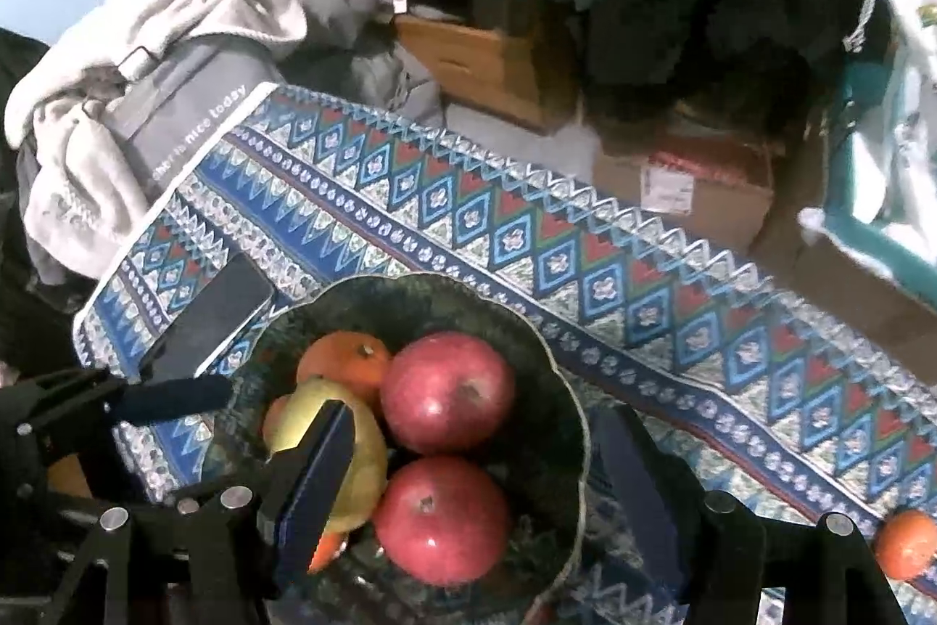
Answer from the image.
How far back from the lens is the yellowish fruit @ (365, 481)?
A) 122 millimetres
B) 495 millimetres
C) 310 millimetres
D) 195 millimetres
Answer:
D
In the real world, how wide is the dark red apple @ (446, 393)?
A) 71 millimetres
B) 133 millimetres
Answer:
A
